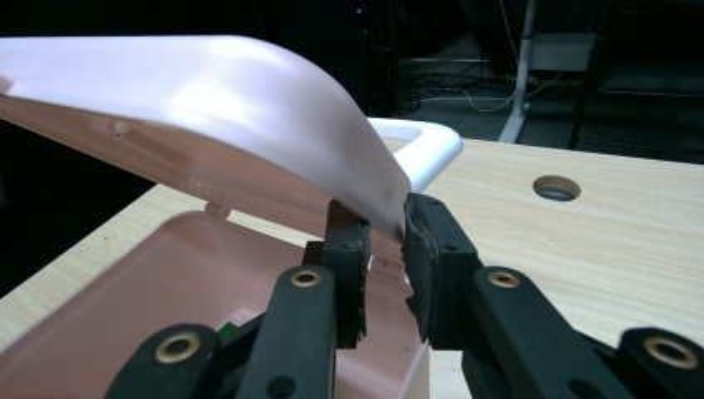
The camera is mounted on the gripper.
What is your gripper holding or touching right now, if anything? Its fingers are at the edge of the box's raised lid and appear to be gripping it.
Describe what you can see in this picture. A black two-fingered gripper is at the edge of the raised lid of a pale pink plastic box on a light wooden table, with a dark area and some cables in the background.
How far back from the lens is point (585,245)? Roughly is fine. The depth is 35 cm.
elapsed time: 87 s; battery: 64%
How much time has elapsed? 87 seconds
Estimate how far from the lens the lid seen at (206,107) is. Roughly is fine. I'd say 7 cm.
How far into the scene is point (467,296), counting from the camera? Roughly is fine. It's 7 cm away.
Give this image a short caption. Gripper at a pink box's raised lid
